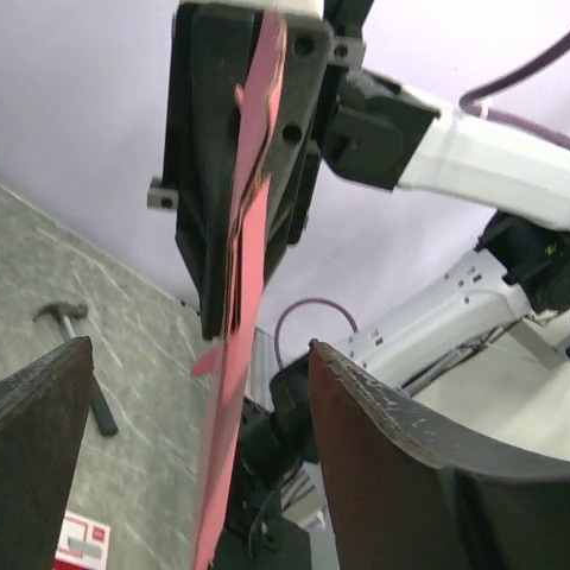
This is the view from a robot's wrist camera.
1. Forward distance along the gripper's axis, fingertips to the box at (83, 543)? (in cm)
1.2 cm
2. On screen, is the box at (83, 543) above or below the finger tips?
Below
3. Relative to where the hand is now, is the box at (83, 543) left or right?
Left
